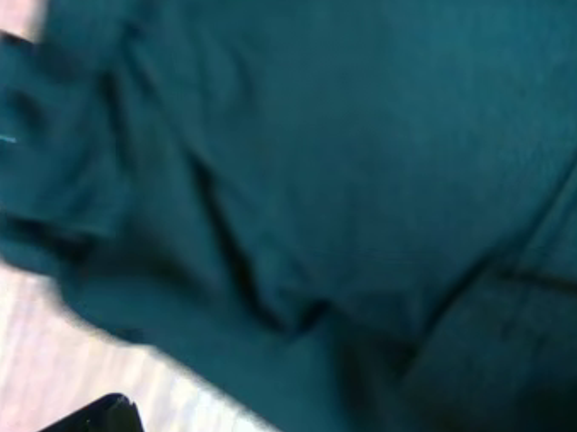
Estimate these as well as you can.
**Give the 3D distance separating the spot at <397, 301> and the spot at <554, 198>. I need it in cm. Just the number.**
5.2

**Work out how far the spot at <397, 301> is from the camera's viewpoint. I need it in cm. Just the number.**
15.6

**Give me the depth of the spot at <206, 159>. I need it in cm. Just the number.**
18.9

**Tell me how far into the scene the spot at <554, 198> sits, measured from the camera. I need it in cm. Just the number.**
13.6

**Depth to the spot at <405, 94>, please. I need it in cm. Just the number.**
15.8

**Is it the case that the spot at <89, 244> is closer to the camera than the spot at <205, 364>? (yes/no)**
No.

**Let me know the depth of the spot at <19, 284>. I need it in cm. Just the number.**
22.5

